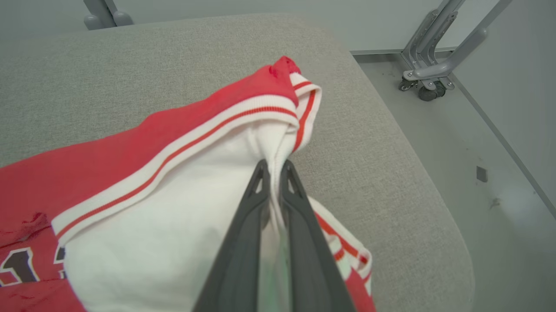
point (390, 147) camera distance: 9.5 in
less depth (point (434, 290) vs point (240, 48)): point (434, 290)
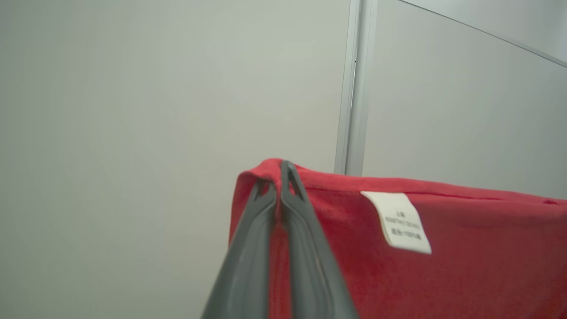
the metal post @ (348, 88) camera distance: 21.1 in
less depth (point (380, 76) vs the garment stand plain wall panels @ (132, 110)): the garment stand plain wall panels @ (132, 110)
